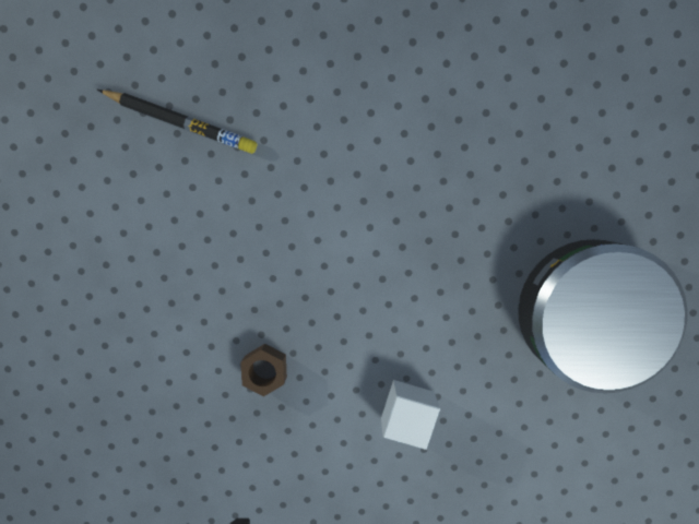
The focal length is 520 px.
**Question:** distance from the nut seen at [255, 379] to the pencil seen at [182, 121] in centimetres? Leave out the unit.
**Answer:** 16.0

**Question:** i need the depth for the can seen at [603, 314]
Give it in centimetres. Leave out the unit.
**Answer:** 28.3

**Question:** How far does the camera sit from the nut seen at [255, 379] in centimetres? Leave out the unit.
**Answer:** 32.0

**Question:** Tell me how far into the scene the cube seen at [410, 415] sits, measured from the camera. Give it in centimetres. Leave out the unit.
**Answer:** 30.1

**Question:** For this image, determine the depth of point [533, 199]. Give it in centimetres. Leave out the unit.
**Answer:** 30.9

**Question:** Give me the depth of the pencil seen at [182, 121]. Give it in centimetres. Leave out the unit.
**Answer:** 30.0

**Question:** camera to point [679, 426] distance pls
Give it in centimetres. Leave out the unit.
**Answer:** 32.7

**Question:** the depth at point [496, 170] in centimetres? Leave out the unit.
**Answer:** 30.8

